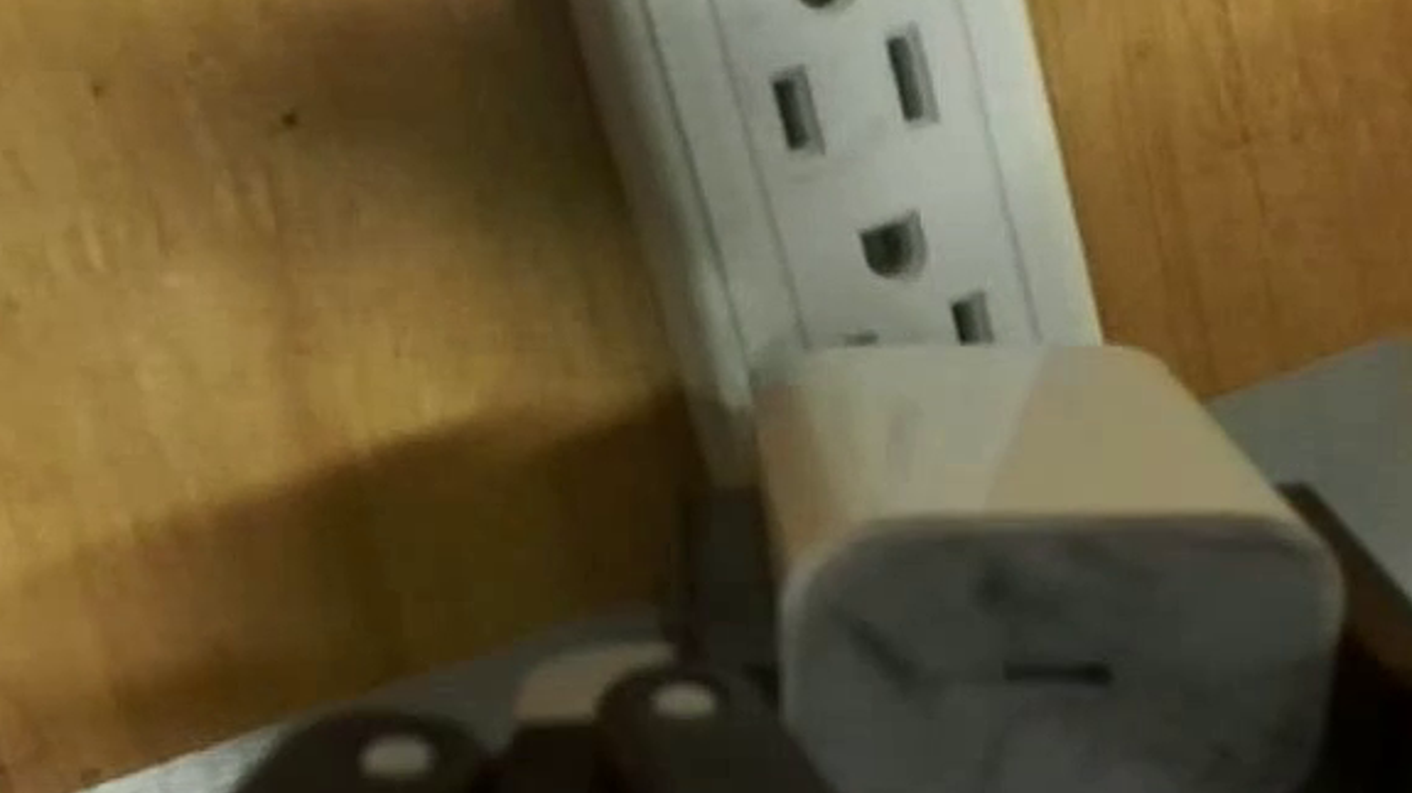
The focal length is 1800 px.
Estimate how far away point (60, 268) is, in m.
0.199
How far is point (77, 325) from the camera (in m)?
0.200
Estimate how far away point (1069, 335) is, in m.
0.197
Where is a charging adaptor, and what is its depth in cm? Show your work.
Pixel: (1042, 600)
Opposite edges: (778, 591), (1343, 586)
Size in the image = sqrt((1343 - 778)**2 + (591 - 586)**2) = 565 px
Actual size ~ 4.3 cm
Distance from the camera = focal length * actual size / size in the image = 1800 * 4.3 / 565 = 13.7 cm
